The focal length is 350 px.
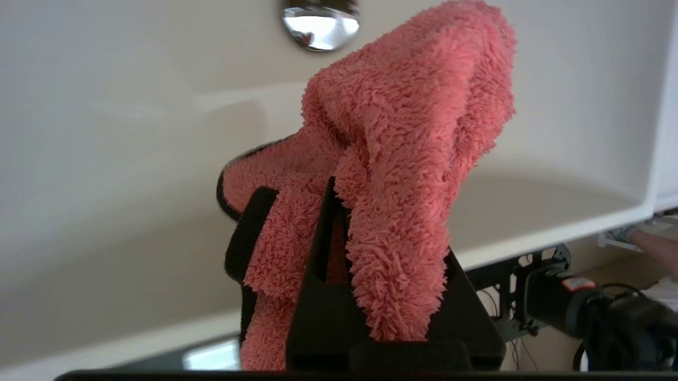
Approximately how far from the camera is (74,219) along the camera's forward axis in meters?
0.253

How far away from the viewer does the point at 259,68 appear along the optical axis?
0.996 feet

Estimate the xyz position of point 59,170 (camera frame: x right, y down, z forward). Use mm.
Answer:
(-203, -18, 246)

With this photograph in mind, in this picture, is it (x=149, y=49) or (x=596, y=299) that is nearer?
(x=149, y=49)

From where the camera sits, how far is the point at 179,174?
0.933 ft

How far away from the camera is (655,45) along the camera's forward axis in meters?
0.309

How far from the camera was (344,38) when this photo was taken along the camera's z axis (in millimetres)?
321

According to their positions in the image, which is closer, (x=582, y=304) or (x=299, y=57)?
(x=299, y=57)

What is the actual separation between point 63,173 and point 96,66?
8.3 cm

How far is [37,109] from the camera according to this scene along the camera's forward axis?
23.9cm

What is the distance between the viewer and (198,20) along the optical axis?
0.281 m

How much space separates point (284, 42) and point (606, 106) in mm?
325

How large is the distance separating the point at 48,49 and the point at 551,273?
2.006 feet

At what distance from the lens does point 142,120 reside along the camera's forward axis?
0.891 ft

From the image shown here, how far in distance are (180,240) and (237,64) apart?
157 millimetres

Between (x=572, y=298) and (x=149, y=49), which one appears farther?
(x=572, y=298)

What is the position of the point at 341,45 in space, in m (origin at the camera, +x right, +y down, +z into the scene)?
(0.002, -0.141, 0.321)
